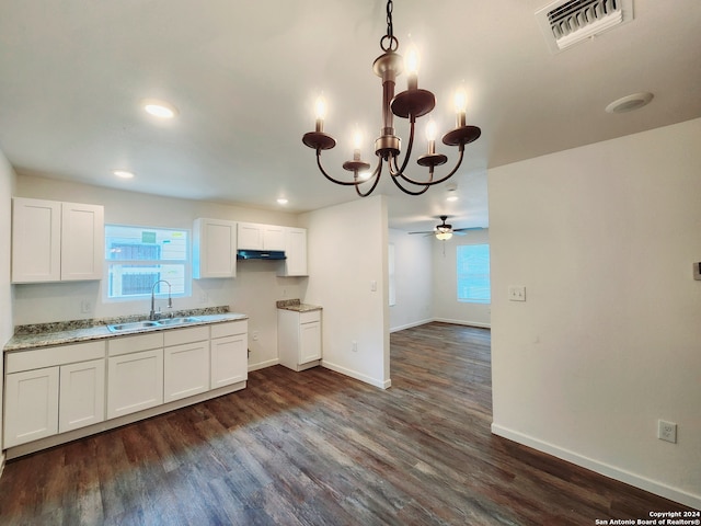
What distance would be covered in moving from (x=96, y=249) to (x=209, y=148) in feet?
5.93

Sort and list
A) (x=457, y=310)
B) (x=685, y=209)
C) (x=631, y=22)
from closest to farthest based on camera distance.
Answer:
(x=631, y=22) < (x=685, y=209) < (x=457, y=310)

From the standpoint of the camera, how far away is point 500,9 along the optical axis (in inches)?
41.8

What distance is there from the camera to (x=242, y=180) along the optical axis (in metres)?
3.03

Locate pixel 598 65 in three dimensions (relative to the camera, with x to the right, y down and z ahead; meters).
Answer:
(1.16, -0.93, 1.34)

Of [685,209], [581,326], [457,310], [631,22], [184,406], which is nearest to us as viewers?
[631,22]

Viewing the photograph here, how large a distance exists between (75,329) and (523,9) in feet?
14.2

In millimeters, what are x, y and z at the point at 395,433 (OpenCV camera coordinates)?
(423, 1586, 2672)

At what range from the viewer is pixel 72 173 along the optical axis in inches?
109

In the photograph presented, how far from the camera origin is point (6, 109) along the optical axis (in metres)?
1.67

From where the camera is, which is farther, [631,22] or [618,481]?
[618,481]

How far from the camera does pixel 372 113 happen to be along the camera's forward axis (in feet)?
5.78

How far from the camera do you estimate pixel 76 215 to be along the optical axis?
2.82 m

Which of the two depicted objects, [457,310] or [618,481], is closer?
[618,481]

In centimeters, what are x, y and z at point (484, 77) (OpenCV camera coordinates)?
(67, -92, 143)

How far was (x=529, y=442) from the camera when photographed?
246 cm

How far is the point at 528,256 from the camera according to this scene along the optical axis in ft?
8.21

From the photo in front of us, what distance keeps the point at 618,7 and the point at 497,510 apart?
2608mm

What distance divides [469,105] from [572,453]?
106 inches

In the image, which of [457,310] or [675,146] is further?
[457,310]

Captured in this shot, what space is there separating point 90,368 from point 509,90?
153 inches

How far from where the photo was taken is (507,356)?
2.60 meters

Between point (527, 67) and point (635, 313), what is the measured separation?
1.86 m
